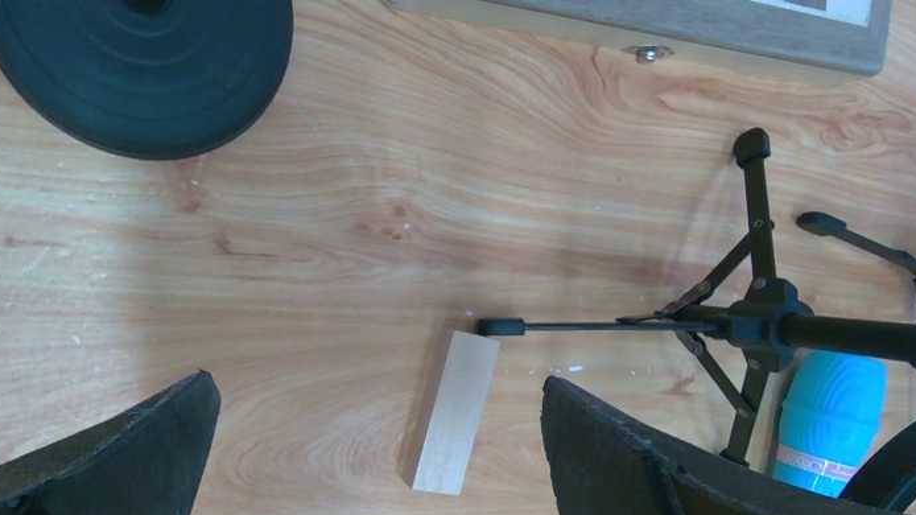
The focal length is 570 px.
The longest visible dimension of the wooden block near x=458, y=388 is 7 cm.
For the wooden block near x=458, y=388, the width is 3 cm.
The range from the camera to the wooden block near x=458, y=388 is 26 cm.
The depth at the tripod stand near x=768, y=324 is 24 cm.
